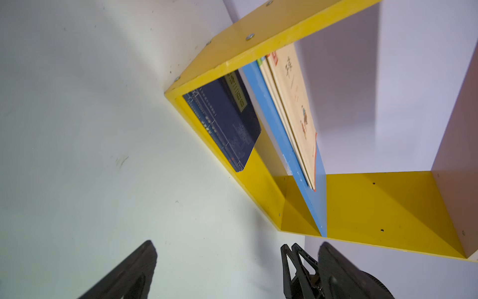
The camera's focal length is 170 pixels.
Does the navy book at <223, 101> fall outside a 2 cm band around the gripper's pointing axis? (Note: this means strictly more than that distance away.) Yes.
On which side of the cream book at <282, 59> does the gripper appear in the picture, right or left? Left.
